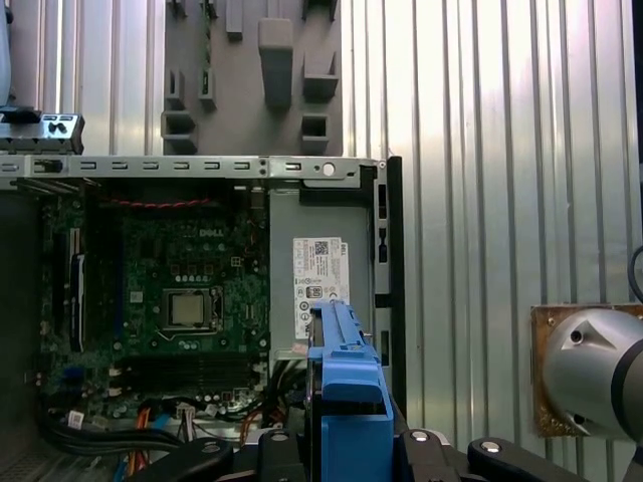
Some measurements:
| measured depth of point (178, 152) (cm) | 44.1 |
| more distant: the disk located at (348, 387) or point (130, 358) | point (130, 358) |
| range point (93, 352) to the disk located at (348, 387) (cm) | 41.0 |
| point (126, 333) depth from viewpoint (cm) | 42.6 |
| sensor-to-point (113, 79) distance (cm) | 45.4 |
| depth to point (93, 352) (cm) | 42.3 |
| measured distance point (126, 333) to point (581, 121) (cm) | 60.6 |
| straight-line distance point (113, 79) to point (130, 358) (cm) | 31.7 |
